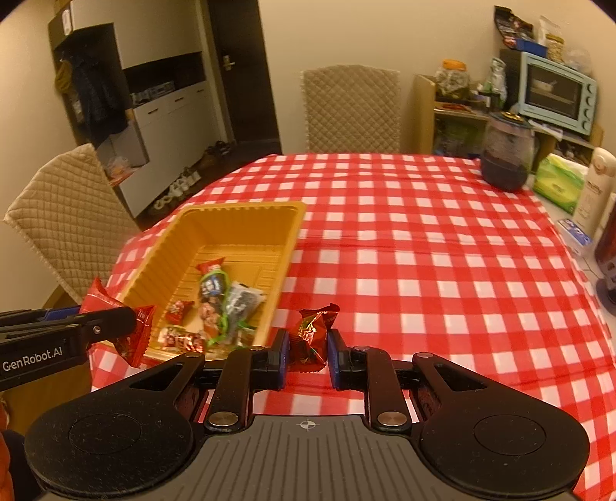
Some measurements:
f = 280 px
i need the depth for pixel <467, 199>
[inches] 19.4 inches.
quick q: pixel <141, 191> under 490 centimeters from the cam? Yes.
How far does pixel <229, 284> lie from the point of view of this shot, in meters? 0.363 meters.
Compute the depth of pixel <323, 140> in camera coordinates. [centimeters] 121.0 centimeters.
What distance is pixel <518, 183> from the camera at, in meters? 0.482 meters.
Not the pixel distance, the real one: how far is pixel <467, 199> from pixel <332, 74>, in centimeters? 88.7 centimeters.
